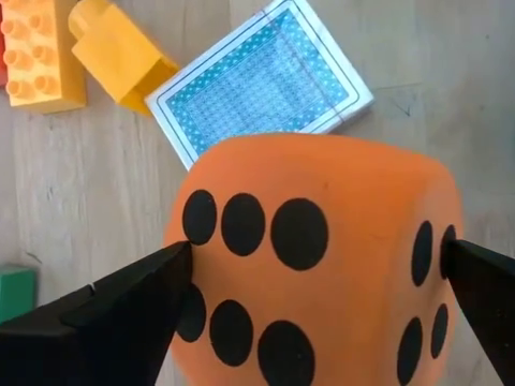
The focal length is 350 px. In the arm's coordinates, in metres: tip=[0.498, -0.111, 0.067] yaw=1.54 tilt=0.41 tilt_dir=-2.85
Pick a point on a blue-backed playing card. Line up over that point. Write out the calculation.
Blue-backed playing card: pixel (260, 85)
Spot straight below the gripper: (318, 253)
Offset right in the image: about -0.025 m
Offset up in the image: about 0.065 m
Image right, in the arm's axes = (cos(yaw), sin(yaw)) = (cos(1.54), sin(1.54)) = (0.031, 1.000)
Image up, in the arm's axes = (-sin(yaw), cos(yaw)) = (-1.000, 0.031)
Move = offset right * image right + offset up * image up = -0.025 * (0.031, 1.000) + 0.065 * (-1.000, 0.031) = (-0.066, -0.023) m
Goal = tip + move = (0.498, -0.111) + (-0.066, -0.023) = (0.432, -0.134) m
Distance to move = sqrt((-0.066)^2 + (-0.023)^2) = 0.070 m
Lined up to begin with (within 0.02 m)? 0.070 >= 0.02, so no
